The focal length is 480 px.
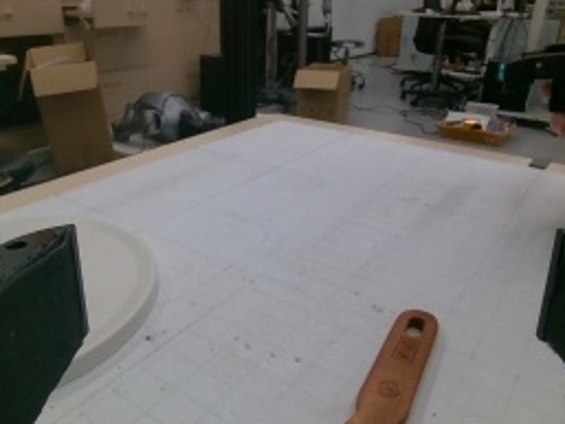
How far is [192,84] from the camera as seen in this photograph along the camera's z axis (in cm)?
348.7

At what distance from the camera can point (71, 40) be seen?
2.694m

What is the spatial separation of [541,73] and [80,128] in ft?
7.298

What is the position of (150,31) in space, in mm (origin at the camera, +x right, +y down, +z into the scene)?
(-865, -1178, 3099)

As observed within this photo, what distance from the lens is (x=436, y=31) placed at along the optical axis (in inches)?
163.34

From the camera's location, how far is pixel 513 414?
0.239 metres

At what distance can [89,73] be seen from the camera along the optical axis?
2.102 m

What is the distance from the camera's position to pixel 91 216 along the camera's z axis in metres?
0.431

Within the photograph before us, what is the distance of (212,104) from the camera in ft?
11.140

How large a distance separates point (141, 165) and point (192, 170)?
80 millimetres

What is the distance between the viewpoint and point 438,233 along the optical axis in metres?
0.419

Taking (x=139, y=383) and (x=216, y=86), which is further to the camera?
(x=216, y=86)

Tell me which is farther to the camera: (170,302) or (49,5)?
(49,5)

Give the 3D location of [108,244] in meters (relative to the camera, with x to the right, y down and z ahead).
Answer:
(-0.133, 0.025, 0.359)

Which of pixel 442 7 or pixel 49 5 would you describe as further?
pixel 442 7

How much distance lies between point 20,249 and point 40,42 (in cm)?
297.3

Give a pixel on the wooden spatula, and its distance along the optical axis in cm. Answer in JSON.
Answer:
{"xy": [370, 418], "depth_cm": 22.2}

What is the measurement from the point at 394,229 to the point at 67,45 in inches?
103.92
